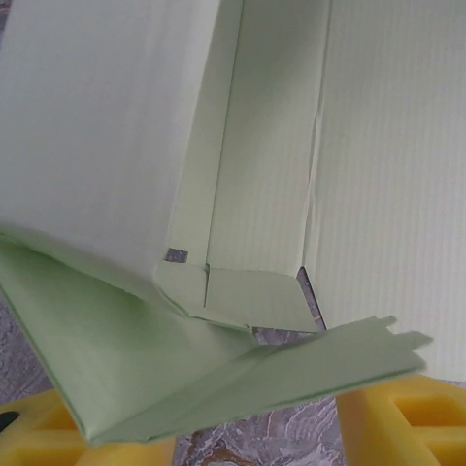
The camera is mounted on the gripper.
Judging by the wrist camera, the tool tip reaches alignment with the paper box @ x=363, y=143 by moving up.
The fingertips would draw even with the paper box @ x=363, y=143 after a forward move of 11.1 cm.
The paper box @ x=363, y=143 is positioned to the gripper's right.
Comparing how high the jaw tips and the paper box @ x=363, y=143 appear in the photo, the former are lower.
